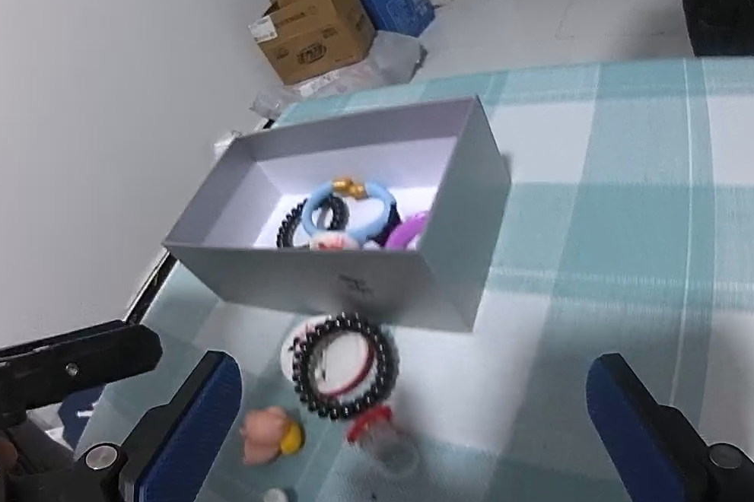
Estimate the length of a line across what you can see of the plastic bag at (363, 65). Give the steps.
Actual size ≈ 48.1 cm
Opposite edges: (256, 96), (423, 49)
Apparent size = √((423 − 256)² + (96 − 49)²) = 173 px
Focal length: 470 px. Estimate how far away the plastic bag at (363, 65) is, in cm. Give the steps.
Depth = focal length × actual size ÷ apparent size = 470 × 48.1 ÷ 173 = 130.7 cm
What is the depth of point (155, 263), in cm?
105.6
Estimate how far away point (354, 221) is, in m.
0.293
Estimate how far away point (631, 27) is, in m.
1.032
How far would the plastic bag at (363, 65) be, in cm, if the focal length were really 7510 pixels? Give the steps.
Depth = focal length × actual size ÷ apparent size = 7510 × 48.1 ÷ 173 = 2088.0 cm
